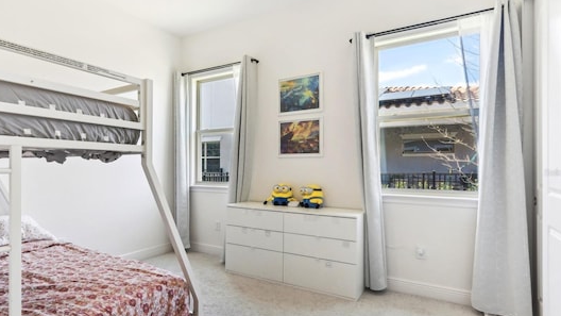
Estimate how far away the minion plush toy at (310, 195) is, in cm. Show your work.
Endpoints: (299, 201), (323, 201)
True size ≈ 24.3 cm
Apparent size = 323 - 299 = 24 px
Focal length ≈ 330 px
Distance from the camera = focal length * true size / apparent size = 330 * 24.3 / 24 = 334.1 cm
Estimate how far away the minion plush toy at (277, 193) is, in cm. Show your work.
Endpoints: (264, 200), (294, 200)
True size ≈ 31.2 cm
Apparent size = 294 - 264 = 30 px
Distance from the camera = focal length * true size / apparent size = 330 * 31.2 / 30 = 343.2 cm
